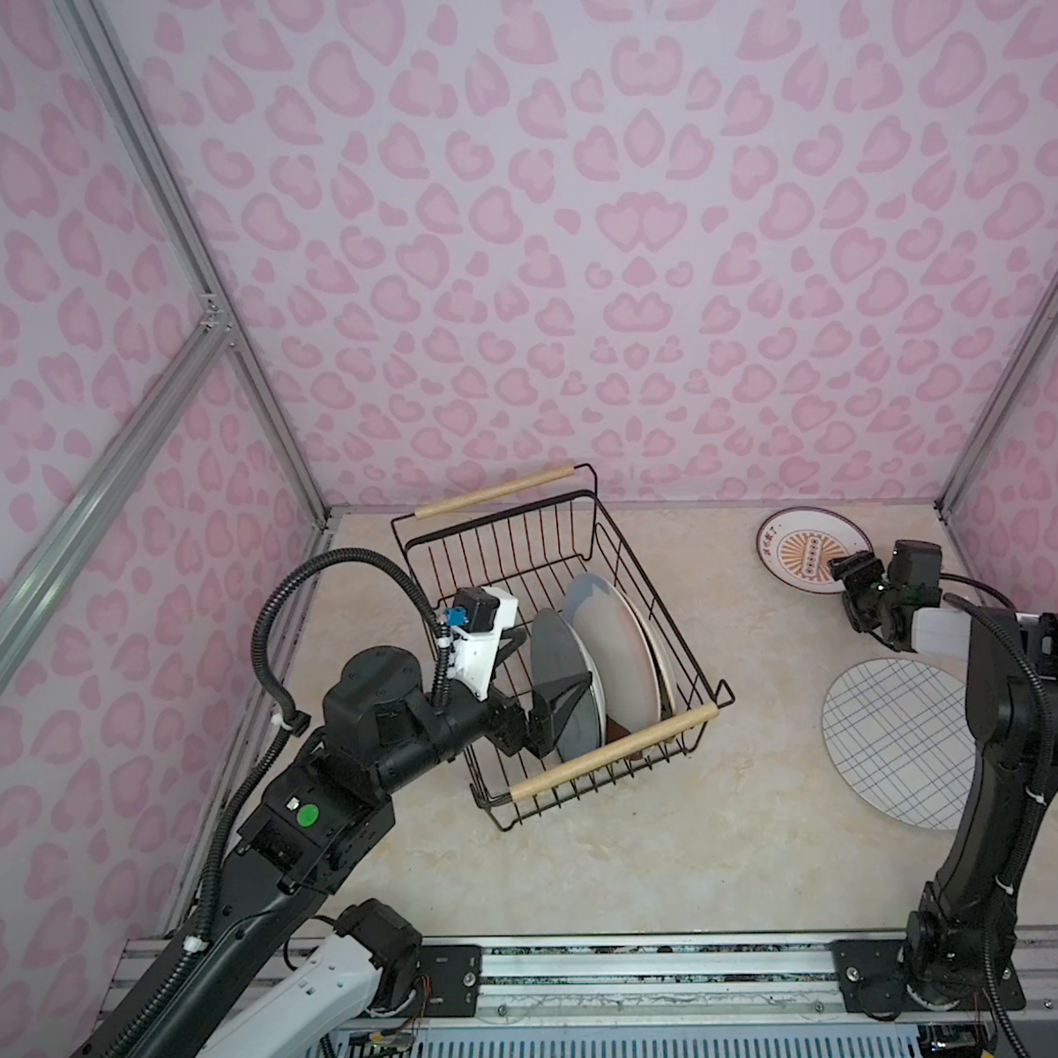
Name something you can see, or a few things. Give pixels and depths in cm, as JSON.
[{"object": "white star cartoon plate", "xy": [655, 655], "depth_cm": 78.5}, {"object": "pastel abstract pattern plate", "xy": [623, 636], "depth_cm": 80.7}, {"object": "aluminium base rail", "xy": [694, 980], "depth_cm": 75.8}]
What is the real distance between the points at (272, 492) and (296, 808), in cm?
78.8
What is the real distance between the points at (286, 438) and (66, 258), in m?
0.437
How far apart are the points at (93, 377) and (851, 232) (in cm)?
95.4
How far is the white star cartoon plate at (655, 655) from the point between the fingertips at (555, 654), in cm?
17.3
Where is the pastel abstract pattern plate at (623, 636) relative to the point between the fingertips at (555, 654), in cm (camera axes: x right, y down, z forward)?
7.3, -0.1, 15.4
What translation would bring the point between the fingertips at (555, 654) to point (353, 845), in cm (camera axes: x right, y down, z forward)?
-13.2, 11.1, -18.1
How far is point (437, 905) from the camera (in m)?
0.806
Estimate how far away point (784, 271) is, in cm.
94.1
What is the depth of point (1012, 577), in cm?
109.7
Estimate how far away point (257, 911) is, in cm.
43.7
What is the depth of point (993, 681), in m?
0.579
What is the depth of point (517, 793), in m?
0.693
